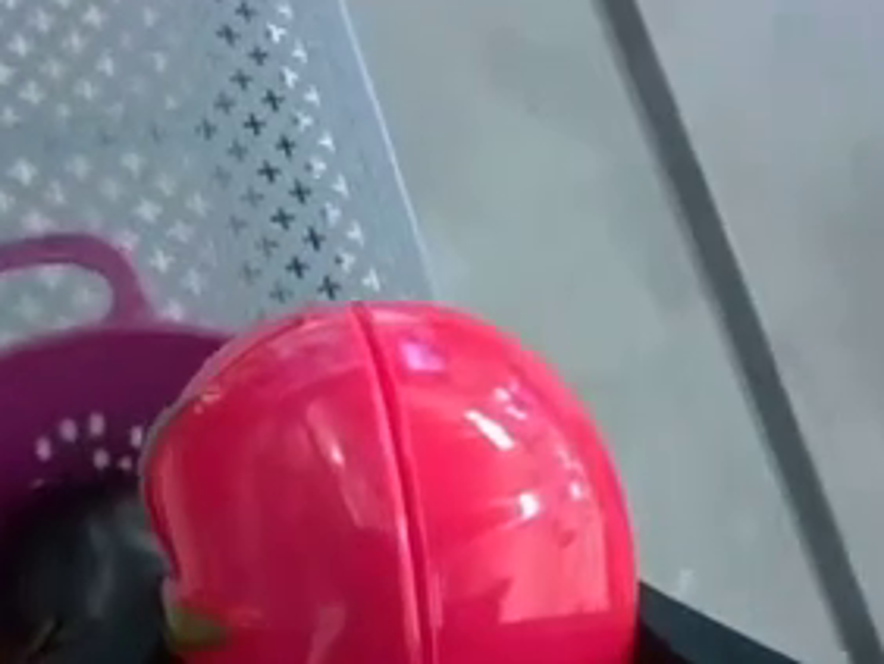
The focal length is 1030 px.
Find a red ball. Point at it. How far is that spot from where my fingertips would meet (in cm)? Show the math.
Where the fingertips would meet: at (415, 632), depth ≈ 10.9 cm
Red ball: at (387, 499), depth ≈ 8.2 cm
Ahead = object depth - fingertip depth = 8.2 - 10.9 = -2.7 cm
Right of the fingertips ≈ -0.5 cm
Down from the fingertips ≈ -1.5 cm
Distance = sqrt(ahead^2 + right^2 + down^2) = sqrt((-2.7)^2 + (-0.5)^2 + (-1.5)^2) = 3.1 cm
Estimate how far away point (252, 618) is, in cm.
8.4
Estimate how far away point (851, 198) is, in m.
1.851
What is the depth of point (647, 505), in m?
1.513
